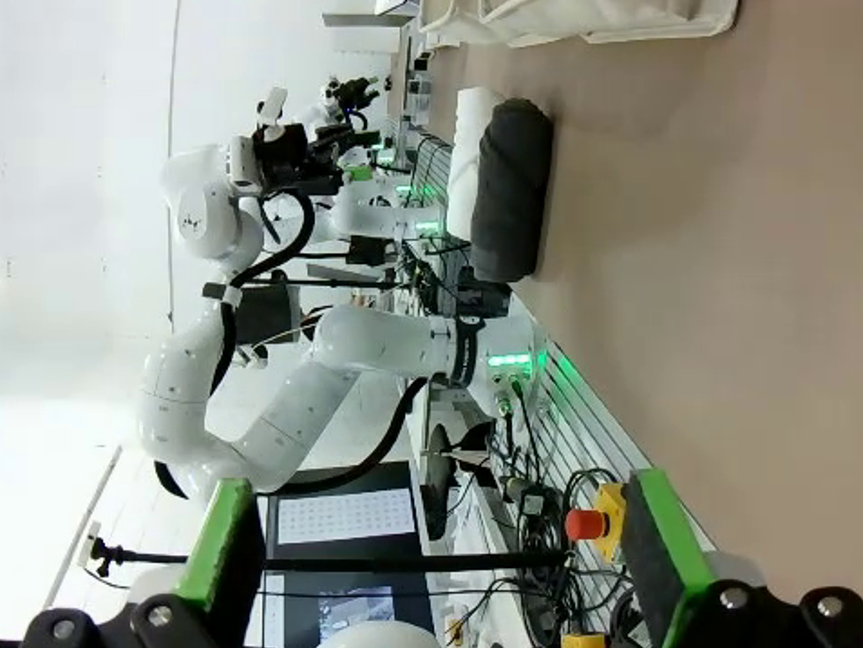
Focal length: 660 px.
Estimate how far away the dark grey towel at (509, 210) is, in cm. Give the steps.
True span ≈ 21.0 cm
Opposite edges: (503, 281), (521, 100)
Apparent span = √((521 − 503)² + (281 − 100)²) = 182 px
Depth = focal length × true span / apparent span = 660 × 21.0 / 182 = 76.2 cm
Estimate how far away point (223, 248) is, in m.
0.944
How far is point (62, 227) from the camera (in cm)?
445.6
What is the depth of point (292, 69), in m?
4.553
